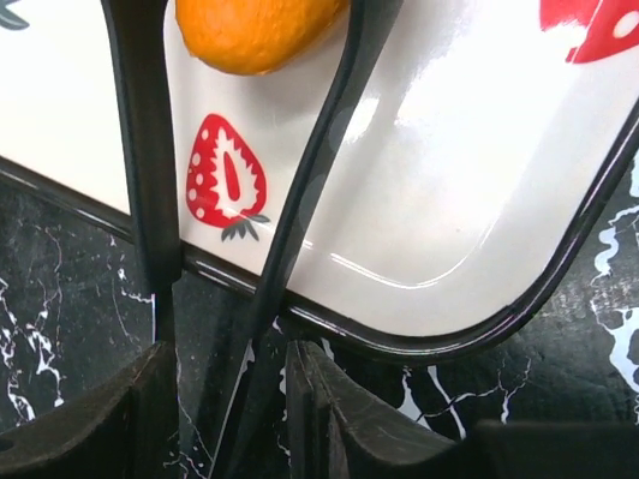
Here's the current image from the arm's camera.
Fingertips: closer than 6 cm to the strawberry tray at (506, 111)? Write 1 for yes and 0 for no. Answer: 0
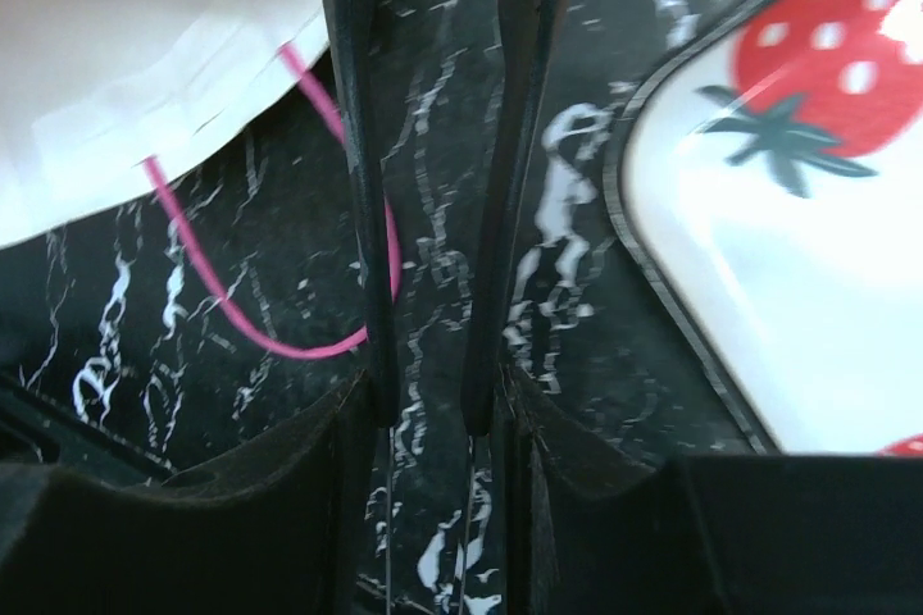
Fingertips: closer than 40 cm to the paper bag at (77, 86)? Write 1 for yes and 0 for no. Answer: 1
